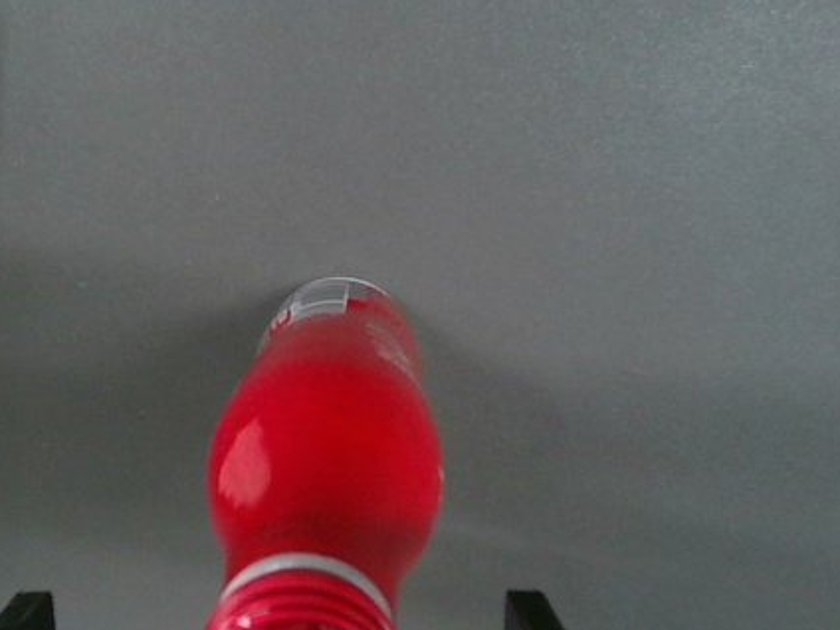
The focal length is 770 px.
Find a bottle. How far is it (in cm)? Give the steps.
Pixel: (325, 466)
Edge pixels: (220, 537), (418, 554)
Size in the image = sqrt((418 - 220)**2 + (554 - 537)**2) = 199 px
Real size ~ 3.7 cm
Distance from the camera = focal length * real size / size in the image = 770 * 3.7 / 199 = 14.3 cm
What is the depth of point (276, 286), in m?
0.27
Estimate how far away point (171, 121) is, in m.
0.26
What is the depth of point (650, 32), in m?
0.25
